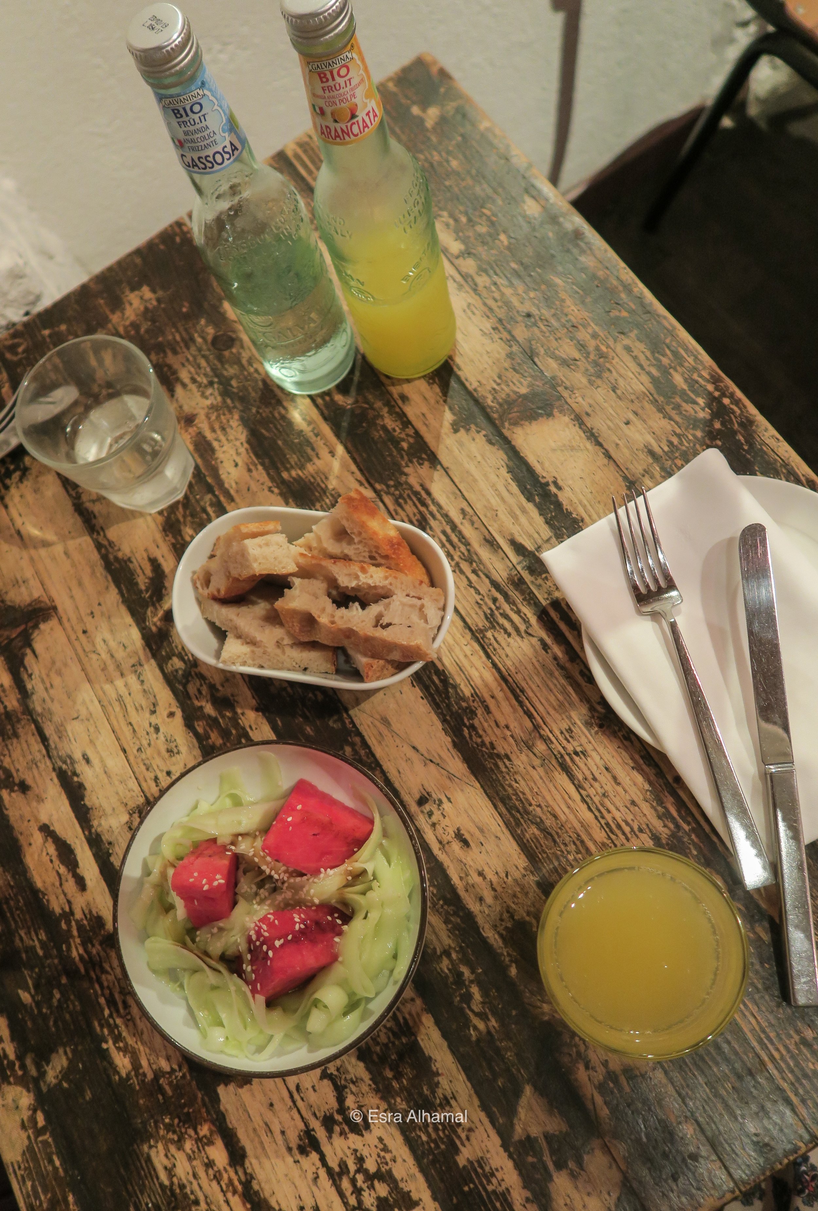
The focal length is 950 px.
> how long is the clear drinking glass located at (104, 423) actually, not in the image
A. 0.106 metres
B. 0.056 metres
A
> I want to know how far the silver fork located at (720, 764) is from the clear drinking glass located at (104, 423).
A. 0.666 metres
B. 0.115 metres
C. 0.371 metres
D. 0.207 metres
C
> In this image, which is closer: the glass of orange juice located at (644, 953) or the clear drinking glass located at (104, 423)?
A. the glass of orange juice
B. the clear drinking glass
A
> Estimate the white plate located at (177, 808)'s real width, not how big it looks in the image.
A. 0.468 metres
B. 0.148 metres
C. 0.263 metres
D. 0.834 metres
B
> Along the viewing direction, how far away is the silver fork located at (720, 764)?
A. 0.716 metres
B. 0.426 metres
B
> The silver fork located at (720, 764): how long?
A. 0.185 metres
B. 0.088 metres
A
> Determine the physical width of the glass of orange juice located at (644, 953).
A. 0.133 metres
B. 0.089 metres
B
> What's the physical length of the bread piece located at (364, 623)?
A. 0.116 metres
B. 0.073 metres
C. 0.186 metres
B
